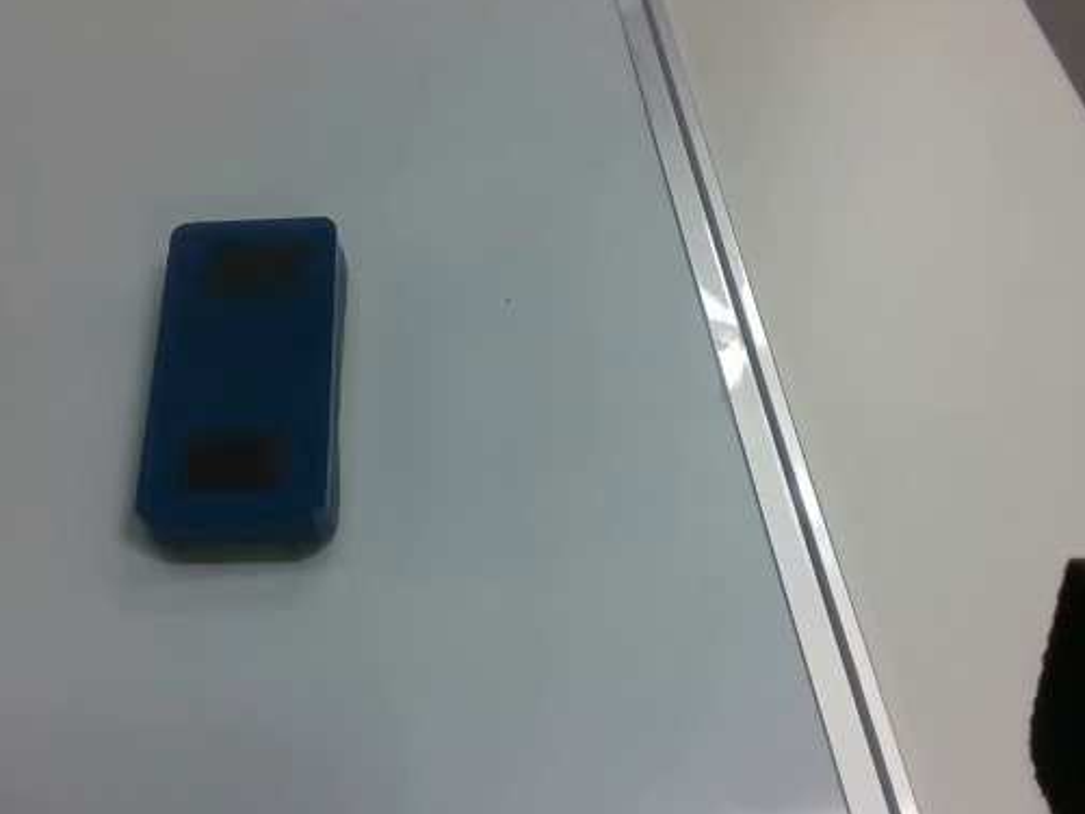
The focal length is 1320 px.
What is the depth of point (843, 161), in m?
0.483
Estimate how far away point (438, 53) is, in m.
0.518
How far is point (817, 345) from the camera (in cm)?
43.2
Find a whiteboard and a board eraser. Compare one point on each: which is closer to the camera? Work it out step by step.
Whiteboard: pixel (35, 89), depth ≈ 50.8 cm
Board eraser: pixel (243, 386), depth ≈ 39.7 cm
Comparison: 39.7 < 50.8
Closer: board eraser
